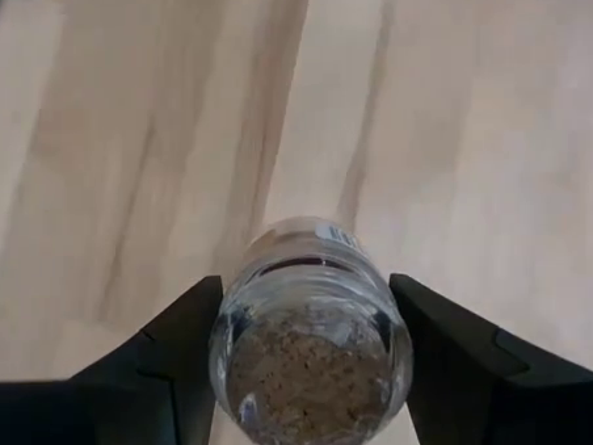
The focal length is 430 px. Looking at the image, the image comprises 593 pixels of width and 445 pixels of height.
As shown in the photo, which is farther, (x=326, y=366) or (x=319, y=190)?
(x=319, y=190)

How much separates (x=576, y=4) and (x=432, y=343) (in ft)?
0.820

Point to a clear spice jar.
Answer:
[310,344]

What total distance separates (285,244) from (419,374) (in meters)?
0.038

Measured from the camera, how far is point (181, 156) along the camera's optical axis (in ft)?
0.746

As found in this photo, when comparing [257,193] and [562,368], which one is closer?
[562,368]

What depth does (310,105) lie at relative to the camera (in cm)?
23.2

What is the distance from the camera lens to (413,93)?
23.3cm

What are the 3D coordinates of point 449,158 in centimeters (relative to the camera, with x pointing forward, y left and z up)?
(22.8, -8.0, 3.4)

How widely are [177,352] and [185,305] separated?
0.067ft

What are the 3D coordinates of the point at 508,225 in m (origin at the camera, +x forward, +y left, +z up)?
(0.223, -0.107, -0.001)

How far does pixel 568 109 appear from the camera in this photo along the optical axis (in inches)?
9.16

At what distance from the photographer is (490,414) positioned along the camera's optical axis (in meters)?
0.064

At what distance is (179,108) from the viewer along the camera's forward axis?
0.759ft

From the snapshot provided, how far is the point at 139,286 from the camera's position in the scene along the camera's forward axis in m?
0.217

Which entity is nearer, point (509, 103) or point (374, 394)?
point (374, 394)

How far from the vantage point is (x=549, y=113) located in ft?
0.762
